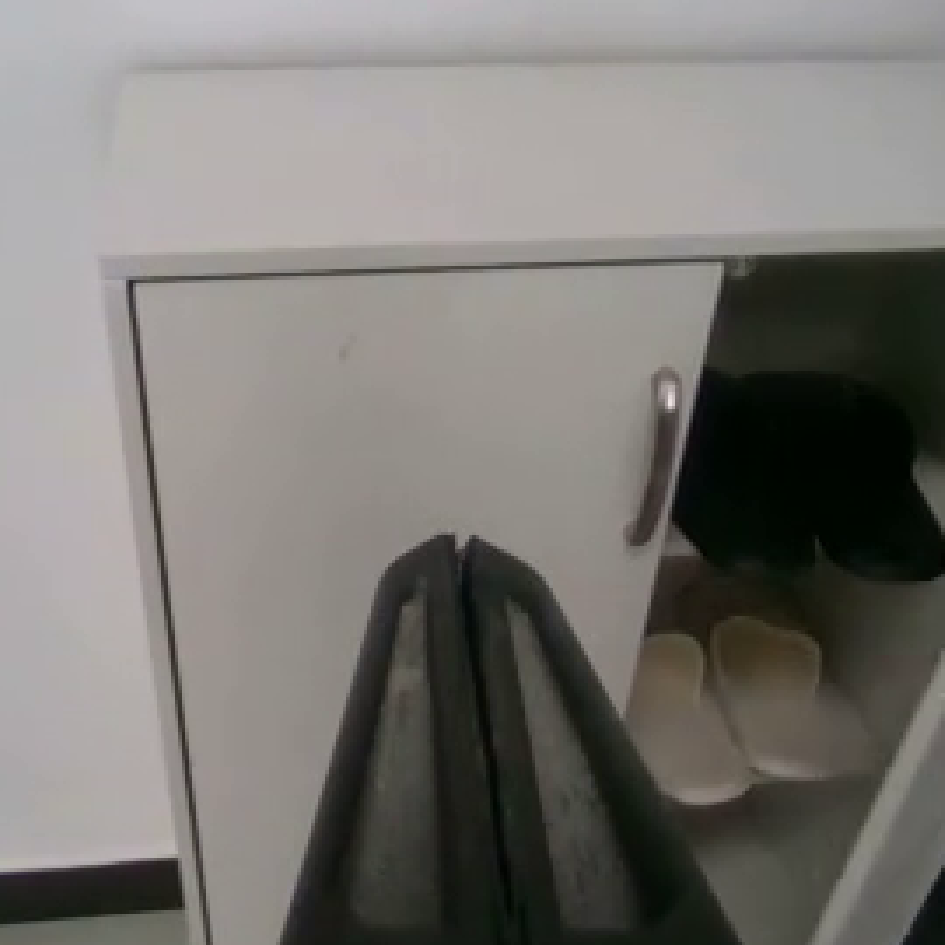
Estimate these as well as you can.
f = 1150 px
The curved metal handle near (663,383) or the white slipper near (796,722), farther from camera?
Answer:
the white slipper
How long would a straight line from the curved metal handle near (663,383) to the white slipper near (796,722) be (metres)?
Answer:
0.402 metres
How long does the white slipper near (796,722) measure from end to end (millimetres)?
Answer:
141 millimetres
